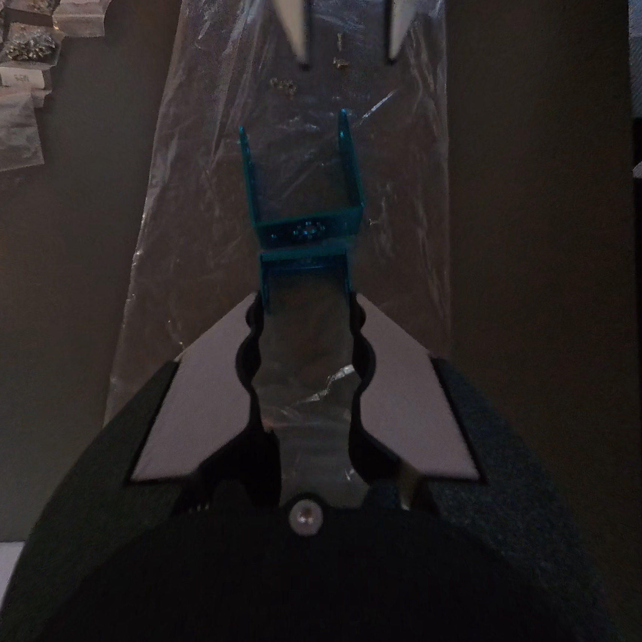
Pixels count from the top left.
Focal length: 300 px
The camera's distance to point (229, 361) comes out to 9.0 centimetres.
Point (588, 373) and point (61, 463) are 26.9 centimetres apart.
Point (529, 437) and point (229, 361) are 14.8 centimetres apart.
distance from point (81, 521) to point (216, 450) is roughly 2.5 centimetres
Measured from the camera, point (588, 373) is 15.5 centimetres away.
The z-distance from the camera to point (81, 521) is 5.2 centimetres.
